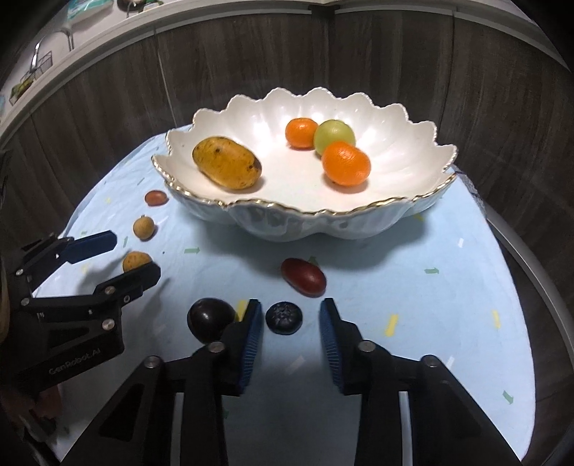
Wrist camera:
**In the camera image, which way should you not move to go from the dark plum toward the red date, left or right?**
left

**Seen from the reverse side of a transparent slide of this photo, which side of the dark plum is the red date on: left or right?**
left

